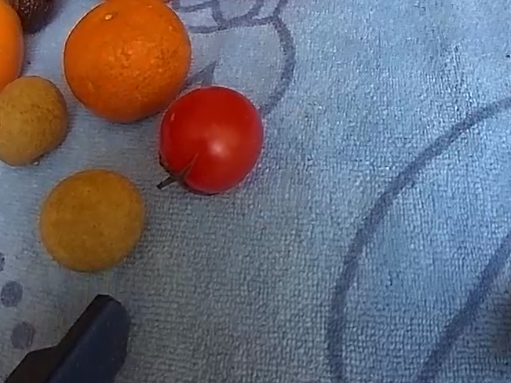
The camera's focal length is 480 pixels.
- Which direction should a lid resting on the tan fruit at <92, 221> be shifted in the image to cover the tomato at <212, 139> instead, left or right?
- Right
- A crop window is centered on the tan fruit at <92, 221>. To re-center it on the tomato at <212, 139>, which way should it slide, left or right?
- Right
